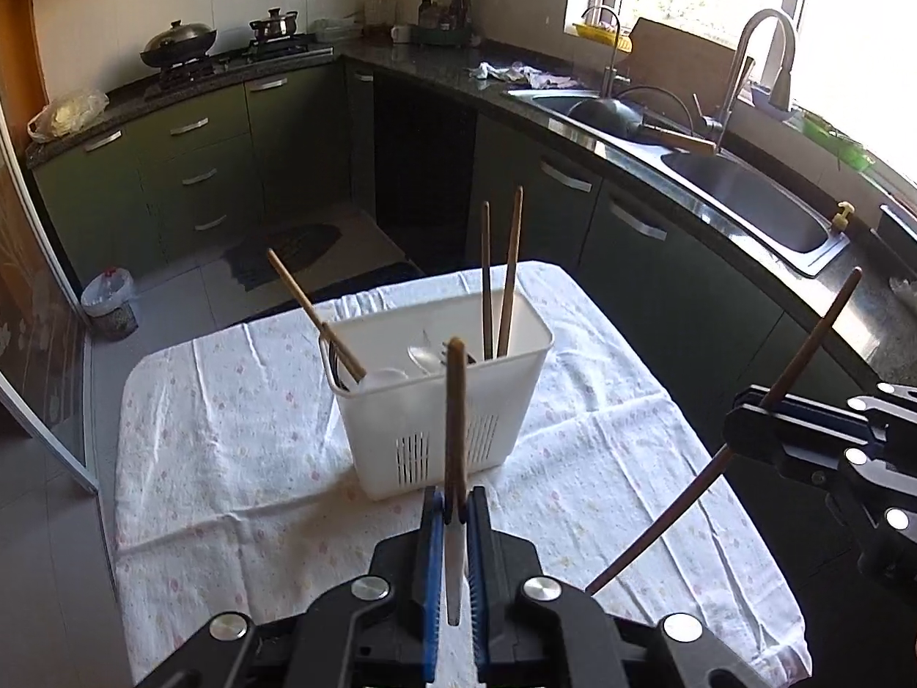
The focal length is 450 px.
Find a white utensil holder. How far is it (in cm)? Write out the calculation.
Position in the image: (392, 425)
Opposite edges: (340, 414), (545, 358)
Apparent size = sqrt((545 - 340)**2 + (414 - 358)**2) = 213 px
Actual size ~ 13.3 cm
Depth = focal length * actual size / apparent size = 450 * 13.3 / 213 = 28.1 cm
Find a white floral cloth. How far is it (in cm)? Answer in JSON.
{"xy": [242, 507], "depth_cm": 35.9}
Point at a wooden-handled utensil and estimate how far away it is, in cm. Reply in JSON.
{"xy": [347, 359], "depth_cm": 27.6}
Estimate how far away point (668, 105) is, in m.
0.907
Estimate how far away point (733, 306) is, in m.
0.608
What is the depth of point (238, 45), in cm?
141.1
